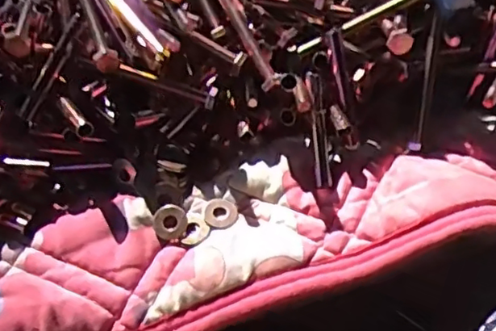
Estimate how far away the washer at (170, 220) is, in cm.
41.5
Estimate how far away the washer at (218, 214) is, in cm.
41.8
